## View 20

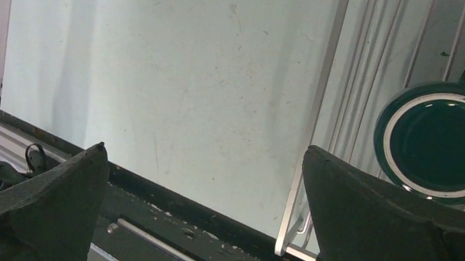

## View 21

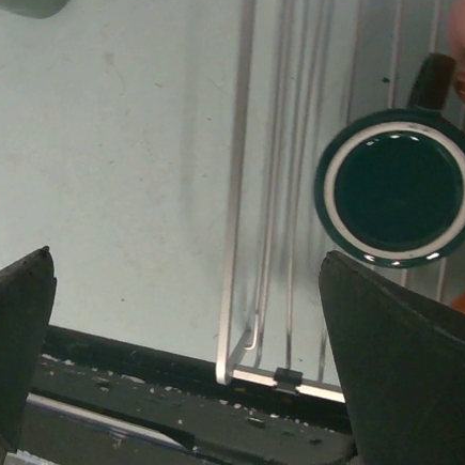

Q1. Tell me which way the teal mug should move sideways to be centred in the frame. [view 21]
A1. left

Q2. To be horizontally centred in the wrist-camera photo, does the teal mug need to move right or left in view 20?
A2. left

